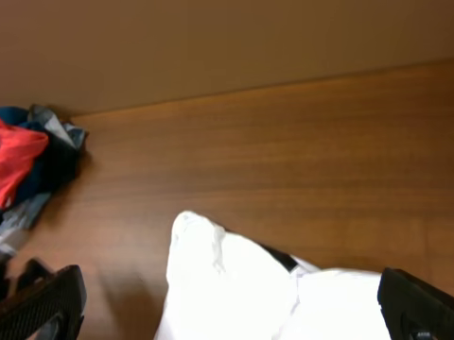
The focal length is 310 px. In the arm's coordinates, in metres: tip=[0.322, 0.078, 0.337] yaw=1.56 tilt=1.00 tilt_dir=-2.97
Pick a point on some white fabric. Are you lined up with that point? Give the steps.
White fabric: pixel (235, 298)
Where the gripper would land if lowered vertically: (313, 337)
Gap right in the image ≈ -0.103 m
Gap up in the image ≈ 0.049 m
Image right, in the arm's axes = (cos(yaw), sin(yaw)) = (cos(1.56), sin(1.56)) = (0.011, 1.000)
Image up, in the arm's axes = (-sin(yaw), cos(yaw)) = (-1.000, 0.011)
Move = gap right × image right + gap up × image up = -0.103 × (0.011, 1.000) + 0.049 × (-1.000, 0.011) = (-0.050, -0.102) m
New position = tip + move = (0.322, 0.078) + (-0.050, -0.102) = (0.272, -0.024) m
Length of the move = √((-0.050)² + (-0.102)²) = 0.114 m
Lined up (within 0.02 m)? 0.114 ≥ 0.02, so no
